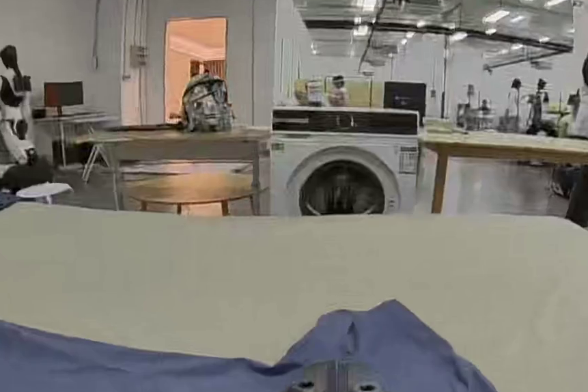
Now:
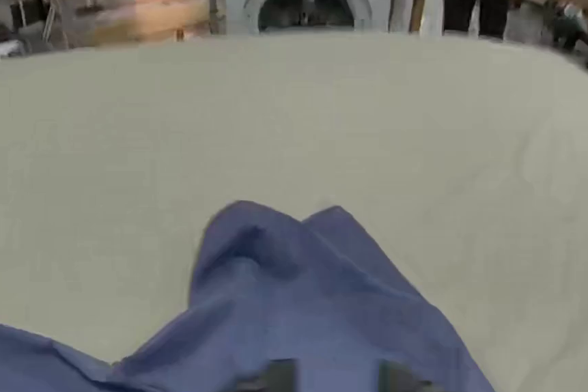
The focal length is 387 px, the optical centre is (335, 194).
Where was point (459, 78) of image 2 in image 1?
[482, 256]
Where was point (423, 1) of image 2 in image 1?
[444, 176]
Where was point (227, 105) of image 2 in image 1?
[301, 285]
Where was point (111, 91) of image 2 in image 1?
[194, 261]
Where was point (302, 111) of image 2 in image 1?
[363, 293]
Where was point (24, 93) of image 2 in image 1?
[107, 247]
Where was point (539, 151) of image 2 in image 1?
[549, 313]
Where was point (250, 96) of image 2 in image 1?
[318, 278]
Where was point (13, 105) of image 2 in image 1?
[99, 257]
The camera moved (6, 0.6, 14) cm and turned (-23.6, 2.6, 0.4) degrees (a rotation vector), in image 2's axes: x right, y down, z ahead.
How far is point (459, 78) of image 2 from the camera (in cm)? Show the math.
In image 1: (482, 256)
Lens distortion: too large to triangulate
Depth by eye ≈ 62.3 cm
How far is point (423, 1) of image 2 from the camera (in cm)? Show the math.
In image 1: (444, 176)
Lens distortion: too large to triangulate
Depth by eye ≈ 133.7 cm
